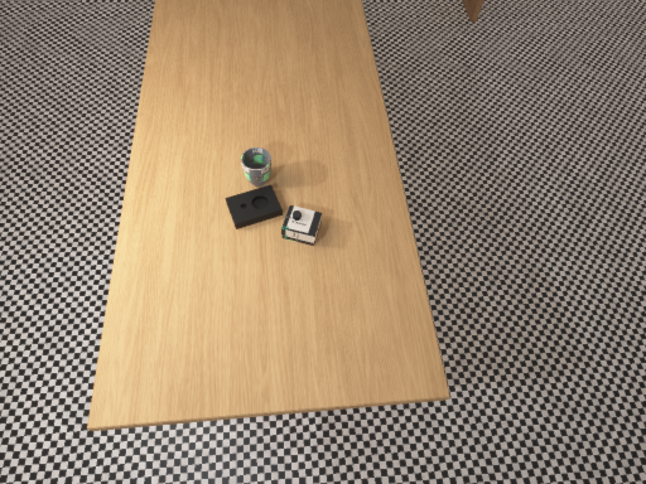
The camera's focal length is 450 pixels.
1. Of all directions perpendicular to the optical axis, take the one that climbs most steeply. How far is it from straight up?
60°
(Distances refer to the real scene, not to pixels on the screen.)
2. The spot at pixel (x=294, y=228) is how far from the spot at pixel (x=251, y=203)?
12 cm
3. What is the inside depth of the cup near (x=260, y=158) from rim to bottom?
7 cm
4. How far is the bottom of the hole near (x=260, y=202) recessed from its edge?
1 cm
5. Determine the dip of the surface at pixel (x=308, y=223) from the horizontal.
1°
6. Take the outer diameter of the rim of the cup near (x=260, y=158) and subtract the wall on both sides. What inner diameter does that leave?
6 cm
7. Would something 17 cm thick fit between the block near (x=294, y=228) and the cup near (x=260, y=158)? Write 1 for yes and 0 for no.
0
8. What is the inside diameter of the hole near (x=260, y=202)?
4 cm
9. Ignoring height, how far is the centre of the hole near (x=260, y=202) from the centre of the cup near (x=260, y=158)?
8 cm
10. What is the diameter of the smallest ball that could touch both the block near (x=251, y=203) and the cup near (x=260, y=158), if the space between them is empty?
1 cm
